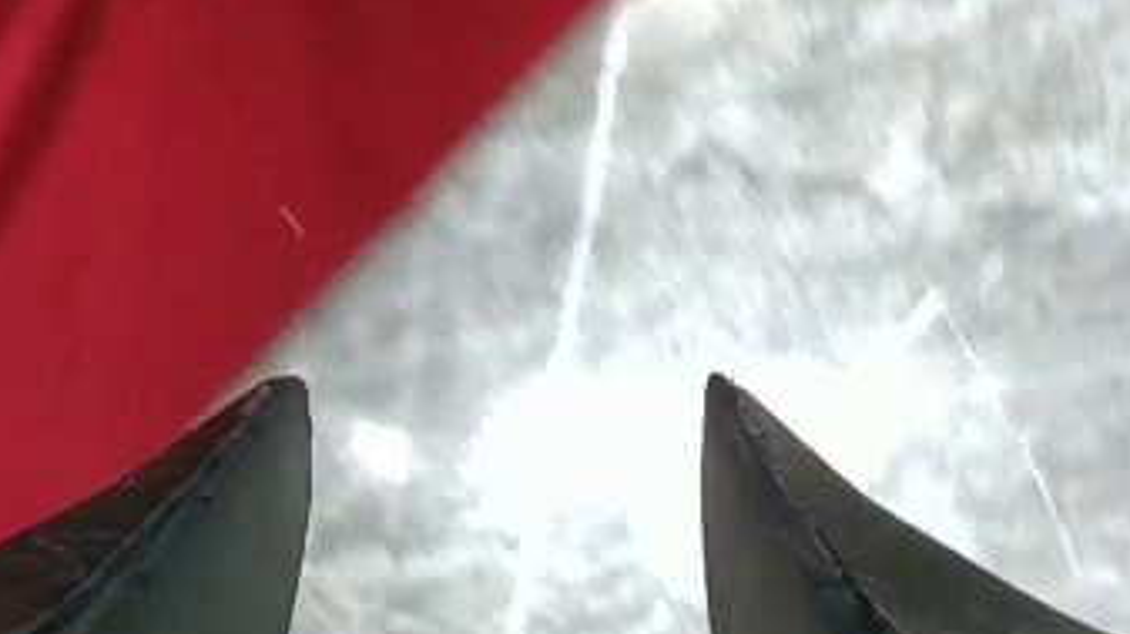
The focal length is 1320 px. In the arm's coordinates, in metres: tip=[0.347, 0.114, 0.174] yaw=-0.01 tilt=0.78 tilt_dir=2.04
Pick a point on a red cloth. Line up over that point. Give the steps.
Red cloth: pixel (62, 139)
Where the gripper would land: (835, 199)
Error right in the picture ≈ -0.216 m
Error up in the picture ≈ 0.004 m
Picture right, in the arm's axes = (cos(yaw), sin(yaw)) = (cos(-0.01), sin(-0.01)) = (1.000, -0.010)
Picture up, in the arm's axes = (-sin(yaw), cos(yaw)) = (0.010, 1.000)
Move = error right × picture right + error up × picture up = -0.216 × (1.000, -0.010) + 0.004 × (0.010, 1.000) = (-0.216, 0.006) m
New position = tip + move = (0.347, 0.114) + (-0.216, 0.006) = (0.131, 0.120) m
Length of the move = √((-0.216)² + 0.006²) = 0.216 m
Lined up before the move (within 0.02 m)? 0.216 ≥ 0.02, so no
